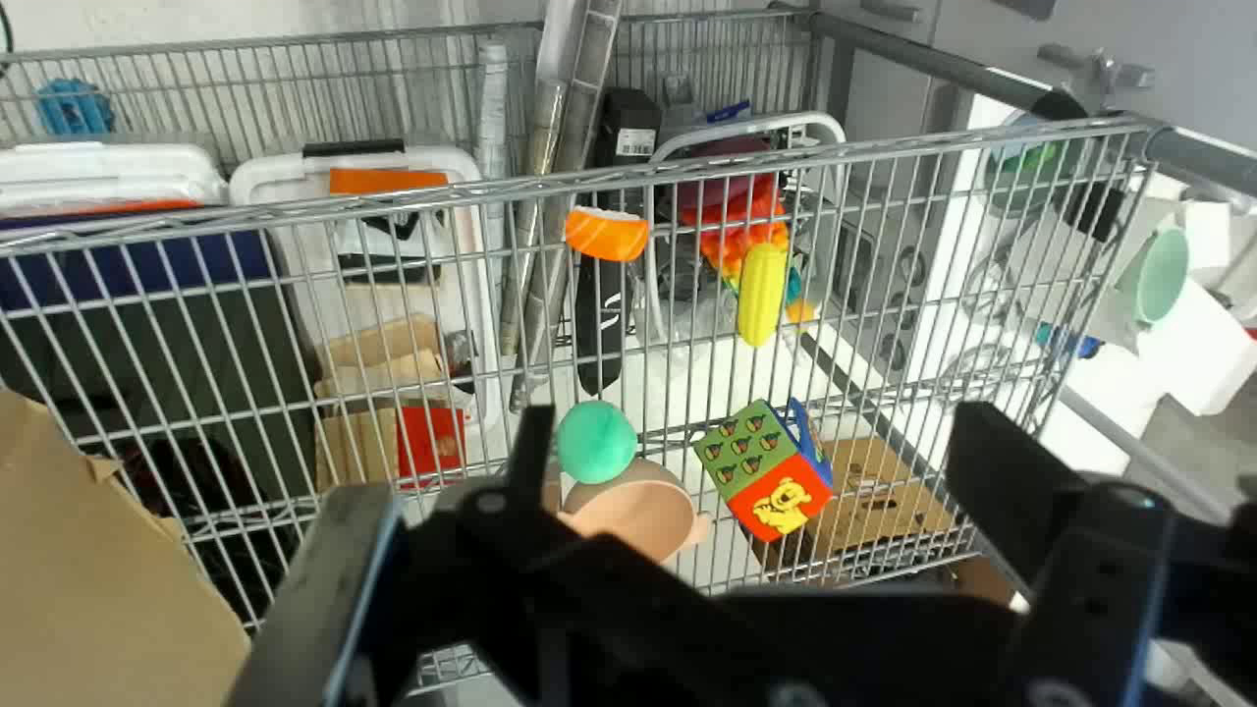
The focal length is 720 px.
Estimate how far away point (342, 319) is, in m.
0.927
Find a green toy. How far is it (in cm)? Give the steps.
Position in the image: (595, 438)
Edges: (596, 401), (596, 483)
Apparent size = 483 − 401 = 82 px
Real size ≈ 7.0 cm
Distance = focal length × real size ÷ apparent size = 720 × 7.0 ÷ 82 = 61.5 cm
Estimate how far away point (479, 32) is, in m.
0.986
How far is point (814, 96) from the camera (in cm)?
114.2
